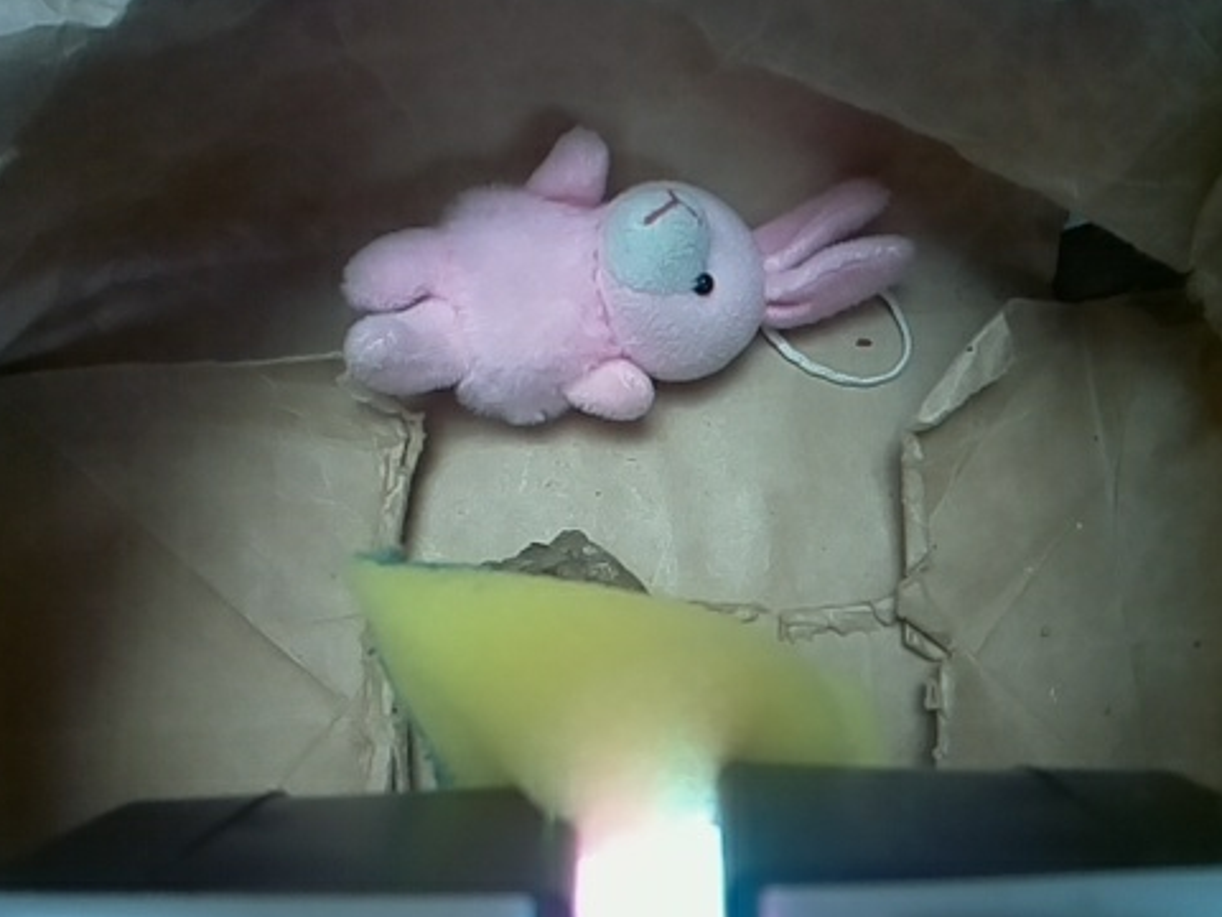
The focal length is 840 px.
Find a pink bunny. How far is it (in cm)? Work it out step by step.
Pixel: (546, 299)
Endpoints: (551, 153), (669, 381)
Apparent size = sqrt((669 - 551)**2 + (381 - 153)**2) = 257 px
Physical size ~ 4.7 cm
Depth = focal length * physical size / apparent size = 840 * 4.7 / 257 = 15.4 cm
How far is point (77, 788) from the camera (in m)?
0.163
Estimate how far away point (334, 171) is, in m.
0.156
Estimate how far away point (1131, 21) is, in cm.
9.7
